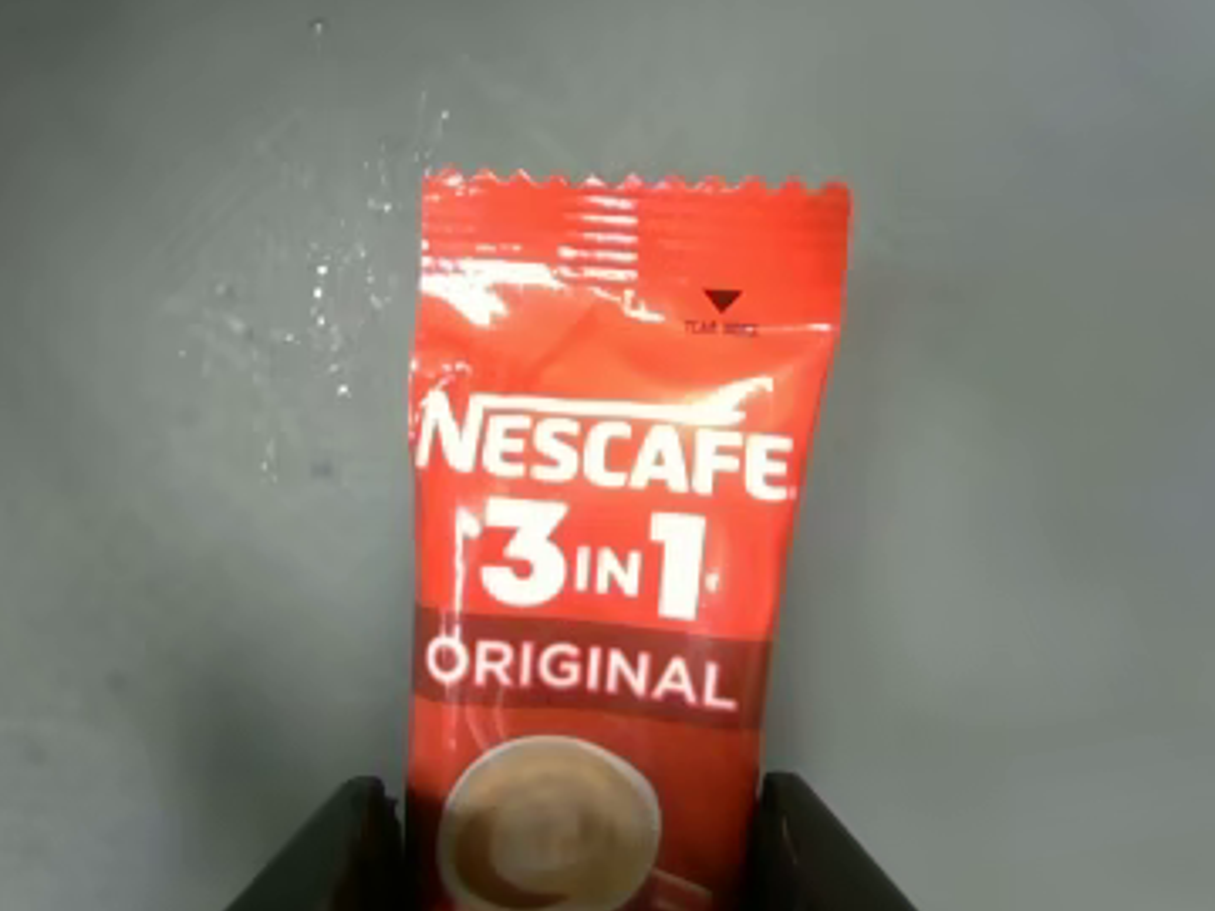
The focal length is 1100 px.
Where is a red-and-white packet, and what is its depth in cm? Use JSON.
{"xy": [626, 339], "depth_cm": 8.3}
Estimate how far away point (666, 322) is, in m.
0.083
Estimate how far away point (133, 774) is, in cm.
11.0
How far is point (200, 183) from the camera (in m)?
0.114
